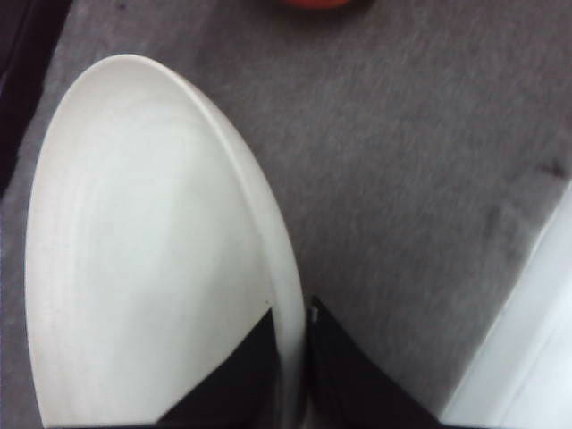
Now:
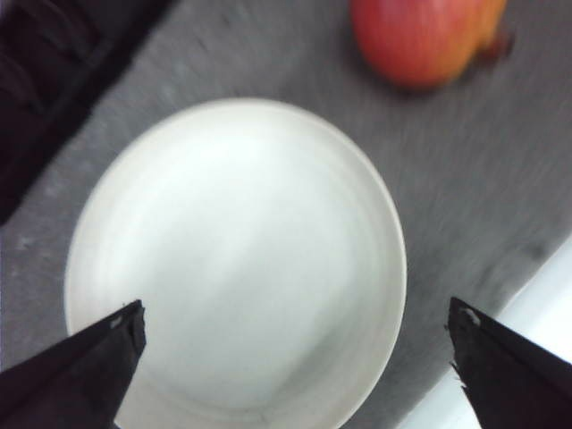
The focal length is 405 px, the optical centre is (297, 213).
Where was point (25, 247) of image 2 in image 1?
out of view
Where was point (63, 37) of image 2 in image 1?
out of view
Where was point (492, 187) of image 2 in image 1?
[472, 103]
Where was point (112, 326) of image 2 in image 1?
on the gripper
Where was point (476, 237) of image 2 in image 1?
[468, 173]
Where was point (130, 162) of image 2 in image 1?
[50, 199]
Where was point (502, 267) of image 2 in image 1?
[512, 204]
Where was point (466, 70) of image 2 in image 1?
out of view
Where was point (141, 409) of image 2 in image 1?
out of view
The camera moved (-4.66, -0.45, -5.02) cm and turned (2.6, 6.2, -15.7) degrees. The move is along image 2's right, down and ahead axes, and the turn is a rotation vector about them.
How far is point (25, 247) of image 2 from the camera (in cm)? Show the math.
In image 1: out of view, so can't triangulate
Estimated depth ≈ 29.5 cm
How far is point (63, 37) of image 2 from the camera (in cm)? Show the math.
In image 1: out of view, so can't triangulate
Estimated depth ≈ 29.3 cm
